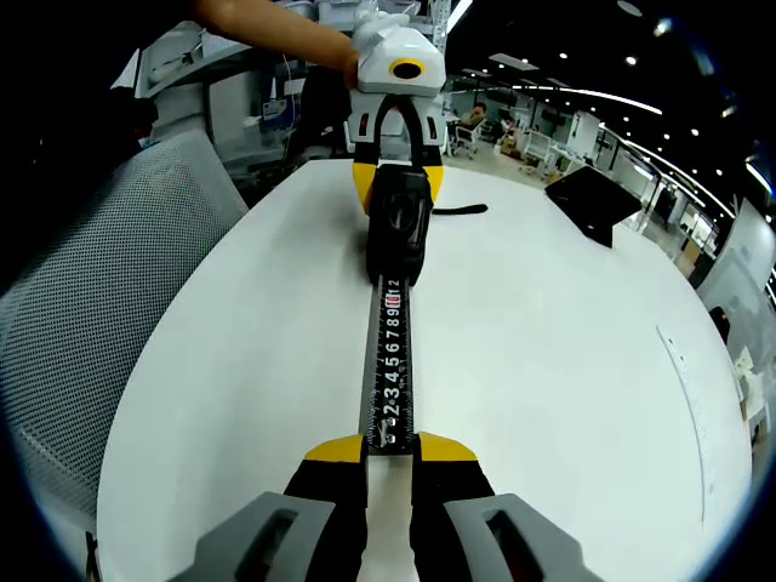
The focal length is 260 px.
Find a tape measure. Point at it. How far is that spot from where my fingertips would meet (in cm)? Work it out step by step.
Where the fingertips would meet: pixel (397, 426), depth ≈ 12.5 cm
Tape measure: pixel (389, 417), depth ≈ 12.3 cm
Ahead = object depth - fingertip depth = 12.3 - 12.5 = -0.2 cm
Right of the fingertips ≈ -0.4 cm
Down from the fingertips ≈ -0.6 cm
Total distance = sqrt(ahead^2 + right^2 + down^2) = sqrt((-0.2)^2 + (-0.4)^2 + (-0.6)^2) = 0.7 cm
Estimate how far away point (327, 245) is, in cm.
23.8
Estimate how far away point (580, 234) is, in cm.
34.7
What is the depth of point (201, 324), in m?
0.160
